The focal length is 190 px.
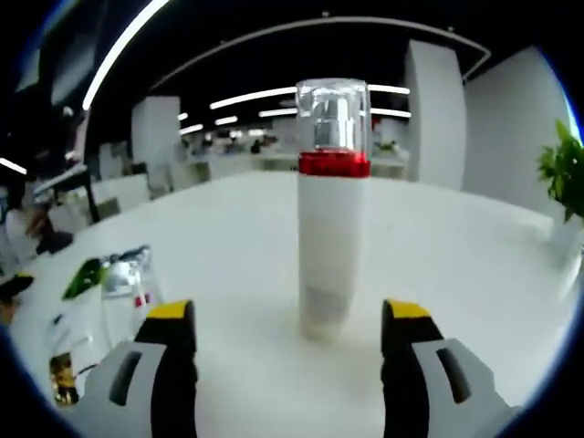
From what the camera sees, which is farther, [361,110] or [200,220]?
[200,220]

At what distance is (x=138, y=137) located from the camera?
311.8 cm

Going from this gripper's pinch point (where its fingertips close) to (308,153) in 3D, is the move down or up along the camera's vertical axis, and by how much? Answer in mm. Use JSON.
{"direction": "up", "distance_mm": 89}

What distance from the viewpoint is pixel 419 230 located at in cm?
30.3

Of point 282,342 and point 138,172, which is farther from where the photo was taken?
point 138,172

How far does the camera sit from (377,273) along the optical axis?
204mm

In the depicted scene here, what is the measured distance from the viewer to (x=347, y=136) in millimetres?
88

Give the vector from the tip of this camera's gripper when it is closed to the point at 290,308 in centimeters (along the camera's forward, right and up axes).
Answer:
(3.5, -1.1, -2.7)

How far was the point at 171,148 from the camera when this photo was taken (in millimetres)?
3718

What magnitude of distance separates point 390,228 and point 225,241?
0.924 ft

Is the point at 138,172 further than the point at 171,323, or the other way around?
the point at 138,172

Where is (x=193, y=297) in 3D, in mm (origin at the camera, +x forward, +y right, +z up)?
(169, -98, -81)

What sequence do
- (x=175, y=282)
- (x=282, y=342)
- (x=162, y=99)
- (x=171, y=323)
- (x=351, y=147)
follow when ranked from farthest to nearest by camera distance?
1. (x=162, y=99)
2. (x=175, y=282)
3. (x=282, y=342)
4. (x=351, y=147)
5. (x=171, y=323)

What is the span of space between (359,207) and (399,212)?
367 mm

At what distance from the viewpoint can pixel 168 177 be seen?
307.7 centimetres

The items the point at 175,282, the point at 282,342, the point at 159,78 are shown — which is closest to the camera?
the point at 282,342

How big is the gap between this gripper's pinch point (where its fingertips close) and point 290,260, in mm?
111

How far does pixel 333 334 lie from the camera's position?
12.9 centimetres

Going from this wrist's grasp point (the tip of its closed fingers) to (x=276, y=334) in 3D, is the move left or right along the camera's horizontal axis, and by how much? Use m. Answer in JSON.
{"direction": "left", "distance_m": 0.022}

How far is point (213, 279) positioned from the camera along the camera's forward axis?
0.653 feet

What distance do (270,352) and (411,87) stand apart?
9.993 ft

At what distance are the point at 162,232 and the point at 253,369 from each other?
316 mm

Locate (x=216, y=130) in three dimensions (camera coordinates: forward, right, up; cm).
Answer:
(441.9, -189.4, 227.3)

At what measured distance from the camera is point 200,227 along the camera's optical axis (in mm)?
334

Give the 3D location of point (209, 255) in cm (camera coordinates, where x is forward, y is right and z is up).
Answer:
(24.8, -11.1, -5.0)

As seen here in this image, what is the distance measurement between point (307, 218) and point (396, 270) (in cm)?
16.6

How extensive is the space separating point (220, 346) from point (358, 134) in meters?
0.17
